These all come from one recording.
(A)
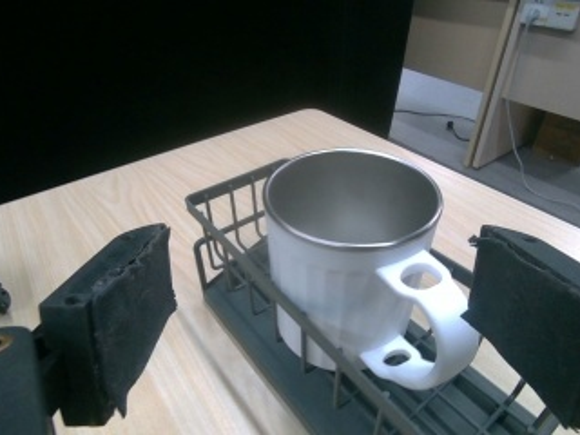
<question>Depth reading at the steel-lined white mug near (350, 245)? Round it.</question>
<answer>6 inches</answer>
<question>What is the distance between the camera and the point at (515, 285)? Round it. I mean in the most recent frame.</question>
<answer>3 inches</answer>
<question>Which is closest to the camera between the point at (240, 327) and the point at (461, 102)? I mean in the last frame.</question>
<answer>The point at (240, 327)</answer>
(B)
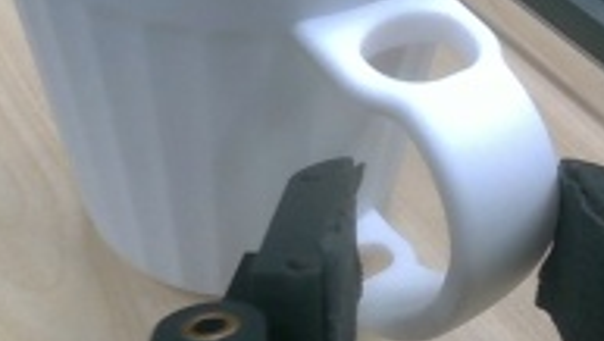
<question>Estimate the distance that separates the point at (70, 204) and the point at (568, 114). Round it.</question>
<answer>6 inches</answer>
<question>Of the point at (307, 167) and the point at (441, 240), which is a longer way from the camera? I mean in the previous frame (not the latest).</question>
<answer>The point at (441, 240)</answer>
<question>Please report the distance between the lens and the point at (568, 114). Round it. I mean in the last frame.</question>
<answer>9 inches</answer>
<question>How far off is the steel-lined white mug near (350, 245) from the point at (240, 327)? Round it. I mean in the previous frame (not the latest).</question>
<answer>6 inches</answer>
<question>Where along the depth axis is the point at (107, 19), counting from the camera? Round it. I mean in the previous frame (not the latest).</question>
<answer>31 inches</answer>
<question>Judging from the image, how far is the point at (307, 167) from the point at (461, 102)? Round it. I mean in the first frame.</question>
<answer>101 inches</answer>
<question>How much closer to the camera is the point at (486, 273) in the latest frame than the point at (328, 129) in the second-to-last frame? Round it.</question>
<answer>21 inches</answer>
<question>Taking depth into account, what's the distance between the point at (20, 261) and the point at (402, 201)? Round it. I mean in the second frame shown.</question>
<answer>4 inches</answer>
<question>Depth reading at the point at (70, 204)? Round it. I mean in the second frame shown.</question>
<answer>7 inches</answer>
